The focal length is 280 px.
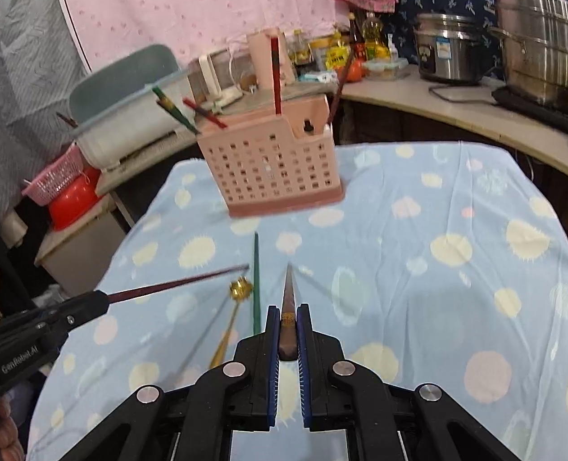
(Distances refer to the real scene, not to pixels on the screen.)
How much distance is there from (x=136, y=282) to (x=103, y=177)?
512 mm

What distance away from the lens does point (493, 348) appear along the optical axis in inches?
6.98

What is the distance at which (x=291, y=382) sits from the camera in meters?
0.218

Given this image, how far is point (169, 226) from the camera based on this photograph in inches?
18.70

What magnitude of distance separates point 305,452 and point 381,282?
0.181 m

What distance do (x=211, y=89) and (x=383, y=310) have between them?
892mm

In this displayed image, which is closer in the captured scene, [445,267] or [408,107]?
[445,267]

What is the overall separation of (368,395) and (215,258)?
1.092 feet

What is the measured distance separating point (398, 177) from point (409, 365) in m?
0.291

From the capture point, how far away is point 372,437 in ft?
0.158

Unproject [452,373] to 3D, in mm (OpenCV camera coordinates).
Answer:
(140, 117, 178)

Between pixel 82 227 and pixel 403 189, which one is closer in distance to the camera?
pixel 403 189

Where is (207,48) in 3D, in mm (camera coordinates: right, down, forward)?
(-298, -715, 898)

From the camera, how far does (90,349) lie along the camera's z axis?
0.290 meters

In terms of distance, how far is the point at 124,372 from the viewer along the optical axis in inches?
10.07

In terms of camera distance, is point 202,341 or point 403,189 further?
point 403,189

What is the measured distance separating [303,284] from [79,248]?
0.773m

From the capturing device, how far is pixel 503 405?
5.37 inches

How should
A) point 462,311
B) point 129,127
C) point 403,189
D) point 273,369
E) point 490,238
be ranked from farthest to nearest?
1. point 129,127
2. point 403,189
3. point 490,238
4. point 462,311
5. point 273,369

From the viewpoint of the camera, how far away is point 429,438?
0.153 feet

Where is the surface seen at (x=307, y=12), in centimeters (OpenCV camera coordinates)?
(10.2, -102.3, 101.1)

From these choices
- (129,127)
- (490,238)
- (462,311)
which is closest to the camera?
(462,311)

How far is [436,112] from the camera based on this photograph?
1.803 feet
